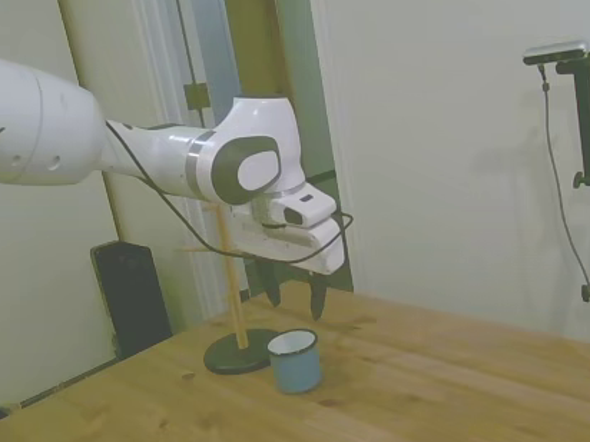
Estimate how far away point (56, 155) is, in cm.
50.4
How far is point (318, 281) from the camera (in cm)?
84.4
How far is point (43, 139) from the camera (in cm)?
49.0
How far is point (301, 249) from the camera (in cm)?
82.2
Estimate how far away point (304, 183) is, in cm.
80.9
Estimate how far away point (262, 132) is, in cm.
73.3
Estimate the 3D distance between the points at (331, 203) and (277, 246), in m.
0.119
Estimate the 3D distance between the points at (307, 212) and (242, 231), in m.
0.164
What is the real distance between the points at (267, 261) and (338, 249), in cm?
14.9
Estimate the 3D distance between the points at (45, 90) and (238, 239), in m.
0.438
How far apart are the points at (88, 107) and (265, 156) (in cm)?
23.0
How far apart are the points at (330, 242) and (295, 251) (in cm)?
6.8
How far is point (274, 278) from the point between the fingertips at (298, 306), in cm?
6.1
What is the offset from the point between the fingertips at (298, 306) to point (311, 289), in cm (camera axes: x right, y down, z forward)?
2.7, -3.5, -5.4
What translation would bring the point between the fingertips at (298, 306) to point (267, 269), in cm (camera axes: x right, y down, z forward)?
-4.9, -6.1, -0.9
